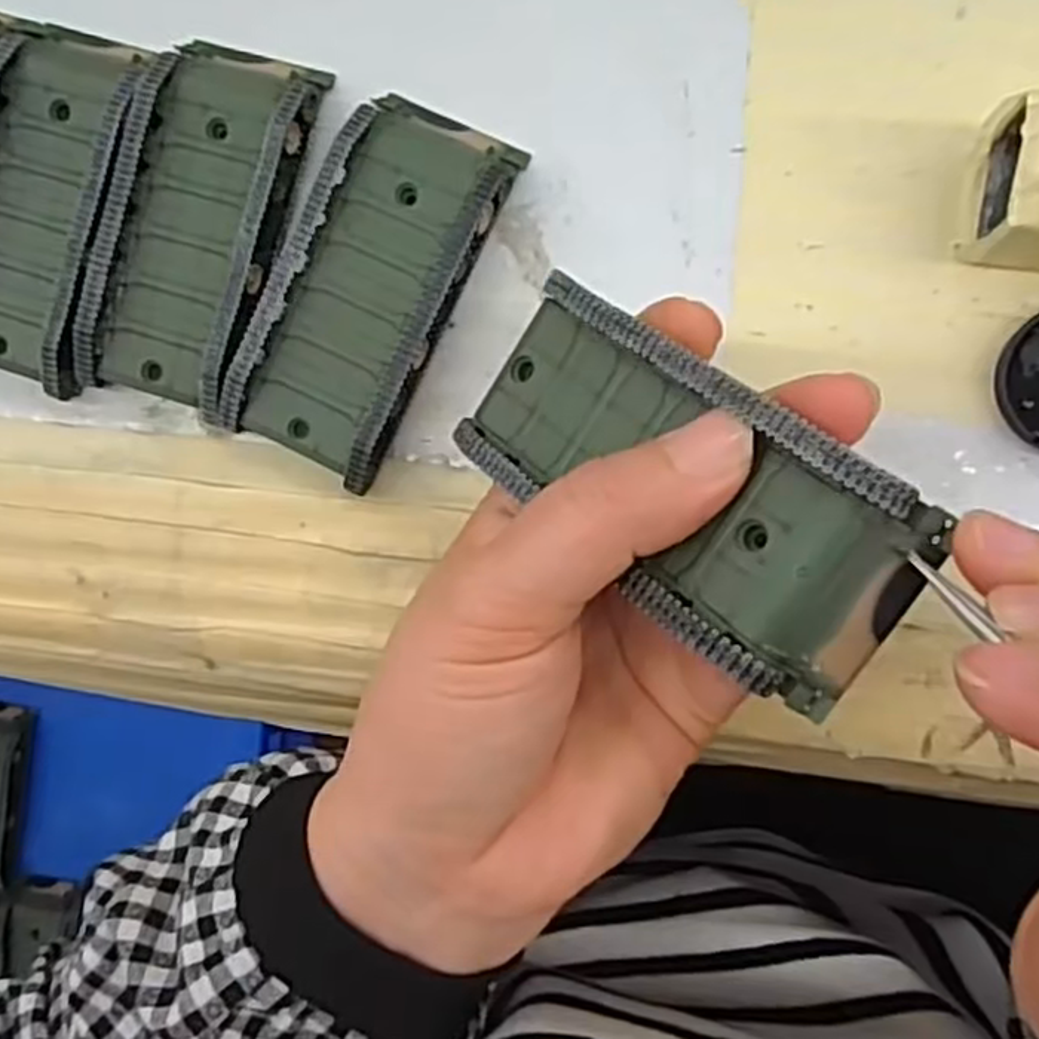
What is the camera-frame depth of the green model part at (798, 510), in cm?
18.9
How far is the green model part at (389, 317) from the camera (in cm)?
25.7
